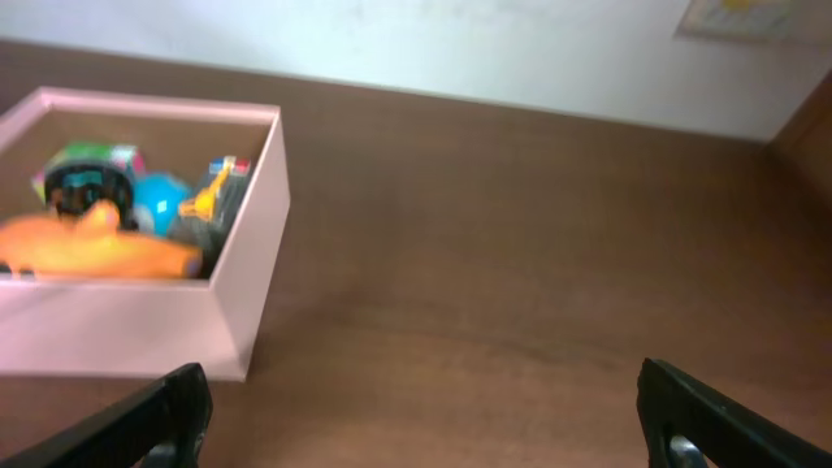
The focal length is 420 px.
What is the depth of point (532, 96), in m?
0.623
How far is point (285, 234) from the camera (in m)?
0.393
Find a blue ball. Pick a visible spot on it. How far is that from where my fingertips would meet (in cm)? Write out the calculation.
Where the fingertips would meet: pixel (411, 387), depth ≈ 9.5 cm
Blue ball: pixel (163, 190), depth ≈ 33.1 cm
Ahead = object depth − fingertip depth = 33.1 − 9.5 = 23.6 cm
Right of the fingertips ≈ -19.6 cm
Down from the fingertips ≈ -6.8 cm
Distance = √(ahead² + right² + down²) = √(23.6² + (-19.6)² + (-6.8)²) = 31.4 cm
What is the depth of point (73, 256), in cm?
27.4
